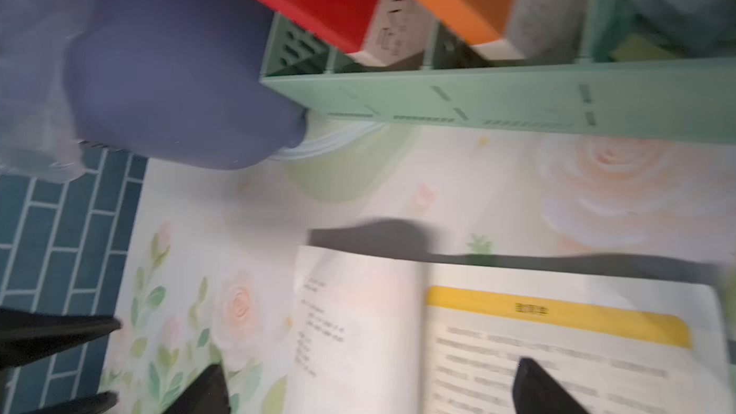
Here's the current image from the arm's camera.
In a mirrored, selfie-style preview of this shot, which way from the textbook page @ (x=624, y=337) is the book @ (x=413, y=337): right or left? Answer: right
Which is horizontally closer to the right edge of the image, the textbook page or the book? Answer: the textbook page
